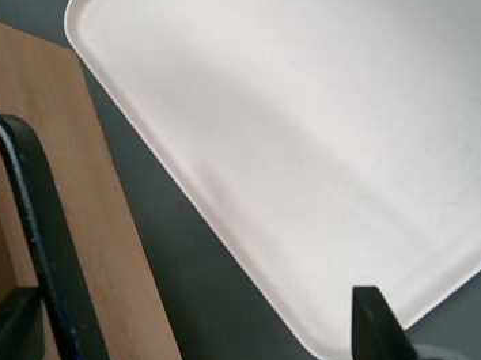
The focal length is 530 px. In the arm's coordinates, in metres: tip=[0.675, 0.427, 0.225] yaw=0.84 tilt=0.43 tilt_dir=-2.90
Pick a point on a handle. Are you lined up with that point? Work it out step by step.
Handle: at (49, 238)
Going straight down, the gripper lands at: (335, 221)
Gap right in the picture ≈ -0.037 m
Gap up in the picture ≈ 0.018 m (measured parallel to the ground, though from here the point appears below the landing spot)
Picture right, in the arm's axes = (cos(yaw), sin(yaw)) = (cos(0.84), sin(0.84)) = (0.667, 0.745)
Picture up, in the arm's axes = (-sin(yaw), cos(yaw)) = (-0.745, 0.667)
Move = gap right × picture right + gap up × picture up = -0.037 × (0.667, 0.745) + 0.018 × (-0.745, 0.667) = (-0.038, -0.016) m
Target = tip + move = (0.675, 0.427) + (-0.038, -0.016) = (0.637, 0.411) m
Length of the move = √((-0.038)² + (-0.016)²) = 0.041 m
Lined up (within 0.02 m)? 0.041 ≥ 0.02, so no
